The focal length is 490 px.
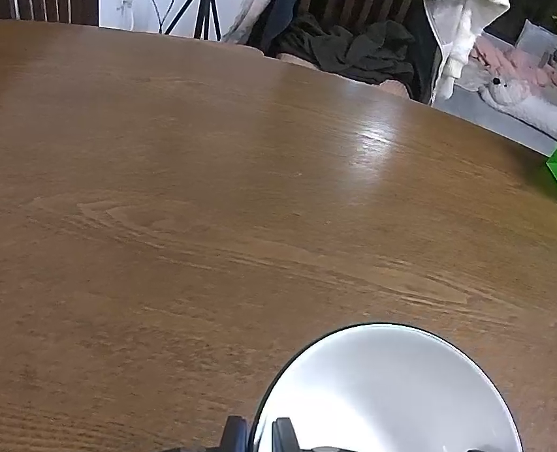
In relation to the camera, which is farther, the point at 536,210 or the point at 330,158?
the point at 536,210

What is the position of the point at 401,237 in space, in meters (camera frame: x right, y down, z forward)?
(0.118, 0.009, 0.462)

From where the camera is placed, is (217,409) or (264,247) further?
(264,247)

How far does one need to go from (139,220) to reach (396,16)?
3.744 feet

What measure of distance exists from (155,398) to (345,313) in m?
0.165

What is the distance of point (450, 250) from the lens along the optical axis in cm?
47.0

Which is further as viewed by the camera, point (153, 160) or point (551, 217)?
point (551, 217)

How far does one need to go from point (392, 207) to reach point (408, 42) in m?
0.980

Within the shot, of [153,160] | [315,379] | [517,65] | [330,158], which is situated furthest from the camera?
[517,65]

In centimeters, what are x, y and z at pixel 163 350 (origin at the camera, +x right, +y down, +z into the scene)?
(-7.9, 8.4, 32.1)

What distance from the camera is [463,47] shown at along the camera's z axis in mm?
1280

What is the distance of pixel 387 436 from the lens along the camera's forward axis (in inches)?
7.42

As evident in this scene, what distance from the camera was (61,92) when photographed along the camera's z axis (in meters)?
0.498

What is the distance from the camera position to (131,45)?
601 mm

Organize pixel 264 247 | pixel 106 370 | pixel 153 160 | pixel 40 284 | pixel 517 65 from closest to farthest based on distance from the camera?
pixel 106 370 → pixel 40 284 → pixel 264 247 → pixel 153 160 → pixel 517 65

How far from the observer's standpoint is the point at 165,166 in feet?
1.470

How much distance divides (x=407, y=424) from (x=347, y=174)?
1.133 ft

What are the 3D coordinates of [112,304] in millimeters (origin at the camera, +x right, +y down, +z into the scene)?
(-120, 54, 336)

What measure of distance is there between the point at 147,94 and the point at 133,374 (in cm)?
33.6

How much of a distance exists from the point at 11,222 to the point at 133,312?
0.452 ft

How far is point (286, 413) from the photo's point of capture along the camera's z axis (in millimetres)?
163

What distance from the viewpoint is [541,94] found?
2.933 m

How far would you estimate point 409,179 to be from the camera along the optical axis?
53.5 centimetres
